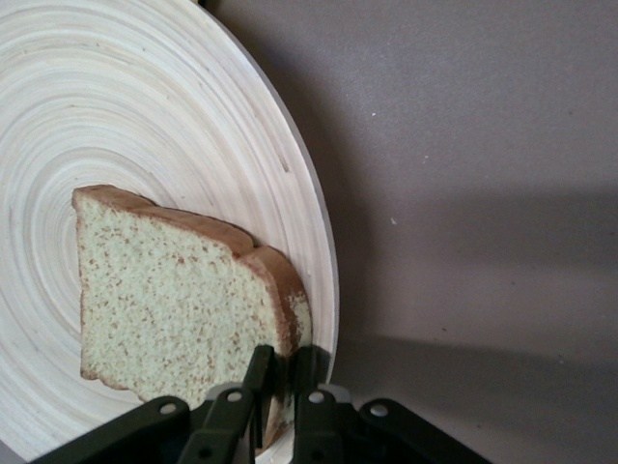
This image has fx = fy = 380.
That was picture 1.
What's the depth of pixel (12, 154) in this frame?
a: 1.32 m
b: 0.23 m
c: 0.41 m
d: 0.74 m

b

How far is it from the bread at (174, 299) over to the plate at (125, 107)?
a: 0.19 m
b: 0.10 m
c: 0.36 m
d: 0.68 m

b

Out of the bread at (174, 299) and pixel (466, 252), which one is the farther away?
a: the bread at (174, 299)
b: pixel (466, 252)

a

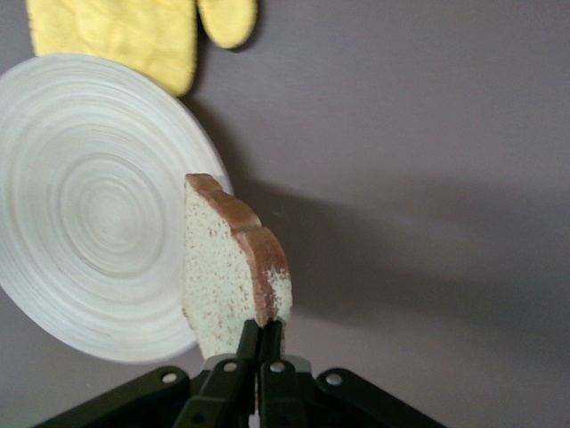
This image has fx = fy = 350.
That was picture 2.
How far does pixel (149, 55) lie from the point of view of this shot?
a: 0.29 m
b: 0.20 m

a

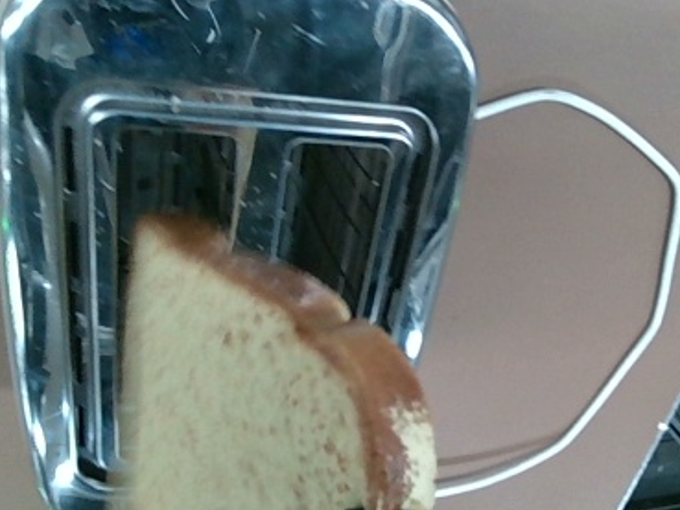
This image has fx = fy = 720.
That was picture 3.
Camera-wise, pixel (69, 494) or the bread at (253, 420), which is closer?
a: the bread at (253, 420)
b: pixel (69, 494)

a

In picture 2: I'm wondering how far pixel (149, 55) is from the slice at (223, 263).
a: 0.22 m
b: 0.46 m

a

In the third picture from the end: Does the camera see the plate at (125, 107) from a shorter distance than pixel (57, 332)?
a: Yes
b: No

a

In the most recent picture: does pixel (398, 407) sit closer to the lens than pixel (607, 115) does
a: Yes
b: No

a

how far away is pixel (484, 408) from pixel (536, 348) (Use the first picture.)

0.04 m

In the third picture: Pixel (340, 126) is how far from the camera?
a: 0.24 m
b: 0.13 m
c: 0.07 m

a

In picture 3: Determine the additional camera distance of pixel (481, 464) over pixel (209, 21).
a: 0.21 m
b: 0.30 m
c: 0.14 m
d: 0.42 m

d

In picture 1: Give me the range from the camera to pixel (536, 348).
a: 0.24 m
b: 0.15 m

b

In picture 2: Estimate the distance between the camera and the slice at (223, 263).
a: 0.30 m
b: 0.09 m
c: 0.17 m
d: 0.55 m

c

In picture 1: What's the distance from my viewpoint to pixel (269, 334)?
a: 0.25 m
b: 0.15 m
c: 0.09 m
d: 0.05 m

b

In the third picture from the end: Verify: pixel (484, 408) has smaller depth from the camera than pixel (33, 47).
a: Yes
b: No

a

